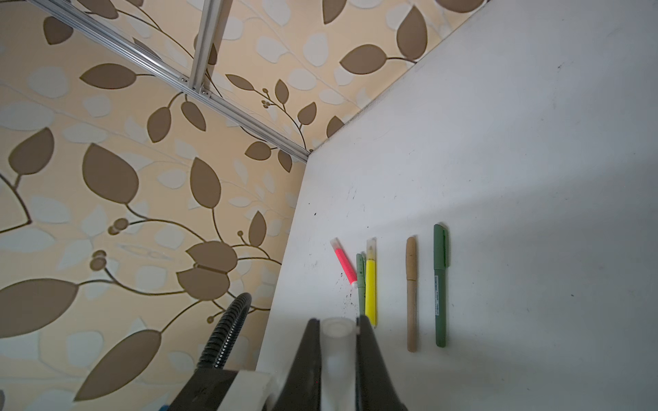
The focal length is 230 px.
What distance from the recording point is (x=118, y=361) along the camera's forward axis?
1.647 feet

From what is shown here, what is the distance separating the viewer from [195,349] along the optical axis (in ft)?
1.92

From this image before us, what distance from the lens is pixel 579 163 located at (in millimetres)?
229

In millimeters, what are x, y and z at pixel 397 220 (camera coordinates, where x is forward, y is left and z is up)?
(393, -108, -31)

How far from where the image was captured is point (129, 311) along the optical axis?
52.9 centimetres

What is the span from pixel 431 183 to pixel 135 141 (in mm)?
733

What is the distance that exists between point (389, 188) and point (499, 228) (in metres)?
0.20

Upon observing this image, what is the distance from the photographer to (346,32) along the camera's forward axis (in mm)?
527

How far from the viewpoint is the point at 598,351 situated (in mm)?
177

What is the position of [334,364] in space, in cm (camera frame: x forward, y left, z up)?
(7.2, 0.0, -4.7)

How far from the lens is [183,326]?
22.90 inches

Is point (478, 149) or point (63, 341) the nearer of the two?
point (478, 149)

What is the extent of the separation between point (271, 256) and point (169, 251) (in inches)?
10.98

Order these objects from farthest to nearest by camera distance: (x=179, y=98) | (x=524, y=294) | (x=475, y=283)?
(x=179, y=98) → (x=475, y=283) → (x=524, y=294)

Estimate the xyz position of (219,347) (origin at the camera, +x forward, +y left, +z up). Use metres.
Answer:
(0.143, 0.071, -0.085)

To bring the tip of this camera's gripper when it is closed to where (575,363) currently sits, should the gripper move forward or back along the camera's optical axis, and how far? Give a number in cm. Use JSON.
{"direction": "forward", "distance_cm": 8.9}

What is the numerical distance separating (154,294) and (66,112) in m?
0.45

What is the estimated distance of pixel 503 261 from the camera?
248mm

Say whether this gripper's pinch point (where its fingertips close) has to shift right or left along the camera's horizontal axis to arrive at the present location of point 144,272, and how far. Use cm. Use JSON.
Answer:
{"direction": "left", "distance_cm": 46.3}

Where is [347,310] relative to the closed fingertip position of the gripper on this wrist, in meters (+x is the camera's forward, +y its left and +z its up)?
(0.312, -0.023, -0.129)

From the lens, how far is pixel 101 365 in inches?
19.15

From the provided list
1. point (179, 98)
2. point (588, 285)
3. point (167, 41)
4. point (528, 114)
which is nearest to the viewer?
point (588, 285)

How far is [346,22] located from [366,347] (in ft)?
1.97

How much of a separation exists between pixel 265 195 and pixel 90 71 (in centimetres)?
52.6

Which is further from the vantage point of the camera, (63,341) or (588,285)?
(63,341)

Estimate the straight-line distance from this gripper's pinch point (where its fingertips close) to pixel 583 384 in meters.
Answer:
0.22

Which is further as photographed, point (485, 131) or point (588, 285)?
point (485, 131)
